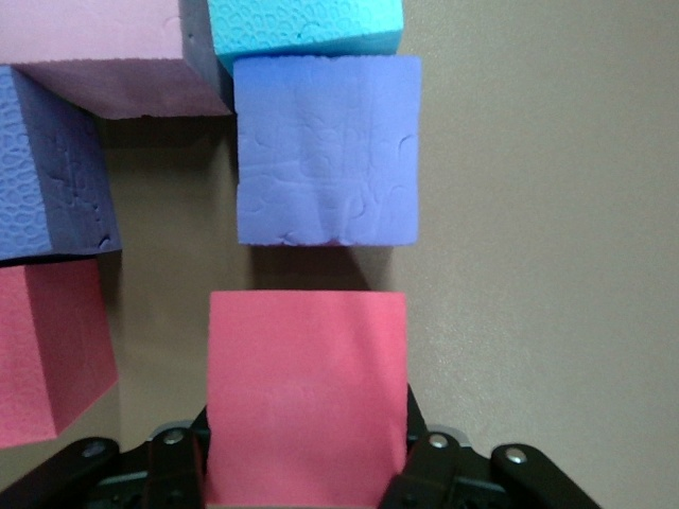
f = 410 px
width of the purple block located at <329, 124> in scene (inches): 2
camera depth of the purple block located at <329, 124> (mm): 130
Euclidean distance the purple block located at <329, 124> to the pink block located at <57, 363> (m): 0.13
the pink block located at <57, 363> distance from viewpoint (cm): 14
